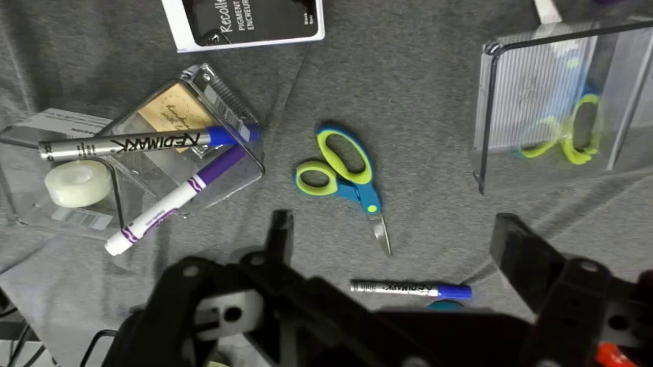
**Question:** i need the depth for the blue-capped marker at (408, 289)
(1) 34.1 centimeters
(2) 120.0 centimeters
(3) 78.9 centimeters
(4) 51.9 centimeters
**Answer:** (4) 51.9 centimeters

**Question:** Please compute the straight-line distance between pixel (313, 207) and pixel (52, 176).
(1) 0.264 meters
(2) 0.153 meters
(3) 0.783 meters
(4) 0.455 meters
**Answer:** (1) 0.264 meters

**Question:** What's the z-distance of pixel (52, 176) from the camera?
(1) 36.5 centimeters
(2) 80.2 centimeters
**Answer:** (1) 36.5 centimeters

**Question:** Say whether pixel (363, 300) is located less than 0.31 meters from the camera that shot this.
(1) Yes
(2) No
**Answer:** (2) No

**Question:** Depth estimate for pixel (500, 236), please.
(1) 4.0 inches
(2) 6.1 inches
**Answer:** (2) 6.1 inches

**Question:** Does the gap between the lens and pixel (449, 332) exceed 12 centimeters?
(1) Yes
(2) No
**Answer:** (2) No

